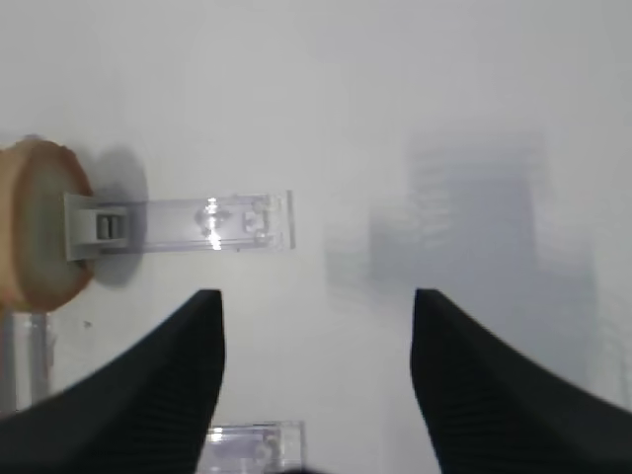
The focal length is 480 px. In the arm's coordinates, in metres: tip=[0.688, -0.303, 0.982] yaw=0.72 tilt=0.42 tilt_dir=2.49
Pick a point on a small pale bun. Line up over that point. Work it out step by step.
Small pale bun: pixel (40, 170)
Spot straight below the gripper: (341, 269)
Gap right in the image ≈ -0.149 m
Gap up in the image ≈ 0.055 m
Image right, in the arm's axes = (cos(yaw), sin(yaw)) = (cos(0.72), sin(0.72)) = (0.752, 0.659)
Image up, in the arm's axes = (-sin(yaw), cos(yaw)) = (-0.659, 0.752)
Move = gap right * image right + gap up * image up = -0.149 * (0.752, 0.659) + 0.055 * (-0.659, 0.752) = (-0.148, -0.057) m
Target = tip + move = (0.688, -0.303) + (-0.148, -0.057) = (0.540, -0.360) m
Length of the move = sqrt((-0.148)^2 + (-0.057)^2) = 0.159 m
Lined up already (within 0.02 m)? 0.159 >= 0.02, so no
